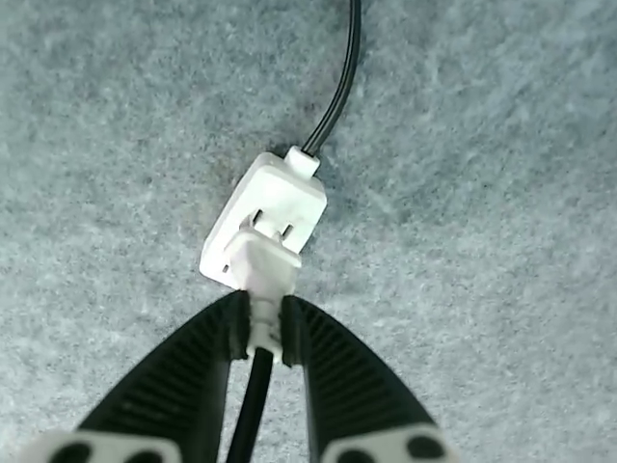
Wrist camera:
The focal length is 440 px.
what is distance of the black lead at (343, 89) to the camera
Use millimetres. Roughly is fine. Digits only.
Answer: 160
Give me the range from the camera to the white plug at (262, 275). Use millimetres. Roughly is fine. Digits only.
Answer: 135
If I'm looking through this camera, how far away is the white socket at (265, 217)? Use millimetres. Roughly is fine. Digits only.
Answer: 156
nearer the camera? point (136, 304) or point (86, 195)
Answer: point (86, 195)
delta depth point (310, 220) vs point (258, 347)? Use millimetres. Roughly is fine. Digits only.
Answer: 41
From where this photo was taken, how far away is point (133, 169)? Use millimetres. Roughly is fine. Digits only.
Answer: 165
